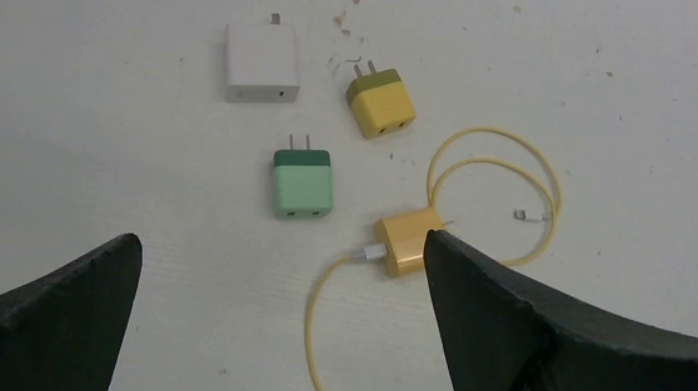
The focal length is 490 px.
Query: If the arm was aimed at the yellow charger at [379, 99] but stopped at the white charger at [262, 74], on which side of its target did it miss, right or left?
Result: left
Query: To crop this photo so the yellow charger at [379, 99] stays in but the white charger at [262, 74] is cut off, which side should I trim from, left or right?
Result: left
